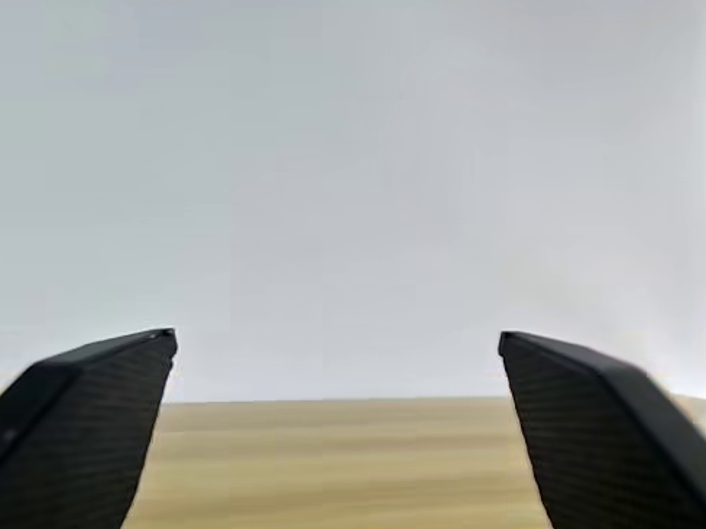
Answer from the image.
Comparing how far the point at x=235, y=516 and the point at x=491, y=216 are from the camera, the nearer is the point at x=235, y=516.
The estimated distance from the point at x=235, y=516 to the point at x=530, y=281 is 0.554 m.
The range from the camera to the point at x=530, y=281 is 0.703 m.
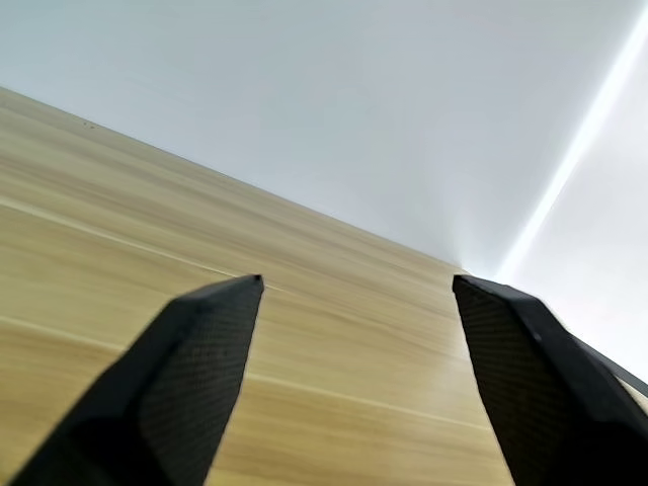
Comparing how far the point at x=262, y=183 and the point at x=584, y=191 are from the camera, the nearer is the point at x=262, y=183.
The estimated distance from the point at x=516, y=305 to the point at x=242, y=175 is 0.555 m.
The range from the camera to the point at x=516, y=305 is 0.068 m.
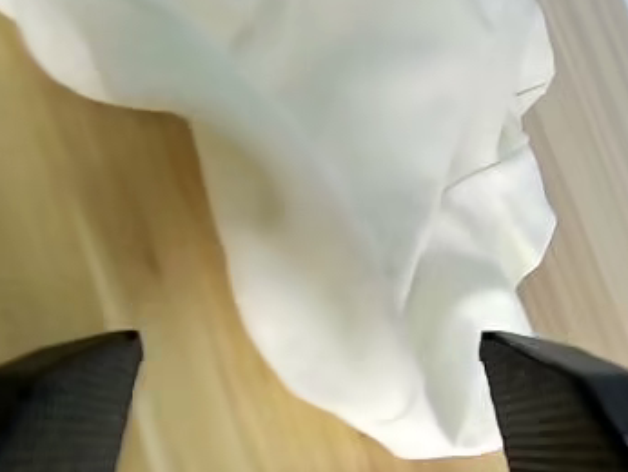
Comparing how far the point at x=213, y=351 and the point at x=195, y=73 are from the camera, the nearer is the point at x=195, y=73.
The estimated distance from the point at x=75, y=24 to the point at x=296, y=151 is 0.051 m.
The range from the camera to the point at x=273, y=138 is 0.119 m.
